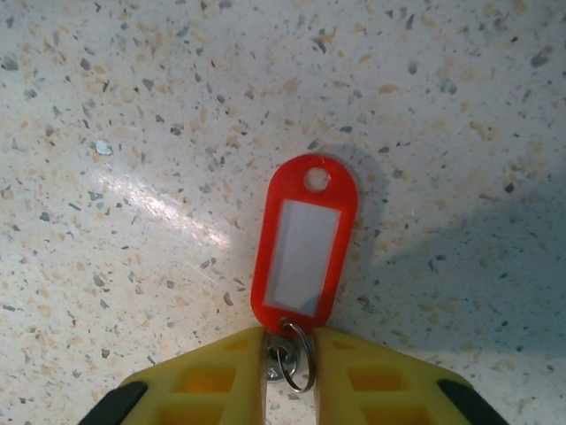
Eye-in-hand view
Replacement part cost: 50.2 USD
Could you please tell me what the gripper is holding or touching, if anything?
The gripper appears to have the metal ring of a red key tag between its fingertips.
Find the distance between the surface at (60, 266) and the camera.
~10.0 cm
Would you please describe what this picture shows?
A red plastic key tag with a blank pale label and a metal ring lies on a speckled pale surface, with the yellow fingers of a gripper at the bottom edge.
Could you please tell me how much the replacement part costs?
The replacement part costs 50.2 USD.
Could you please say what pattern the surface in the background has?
Speckled, with grey and tan flecks
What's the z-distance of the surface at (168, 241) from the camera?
~9.4 cm
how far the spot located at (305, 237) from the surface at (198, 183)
~3.0 cm
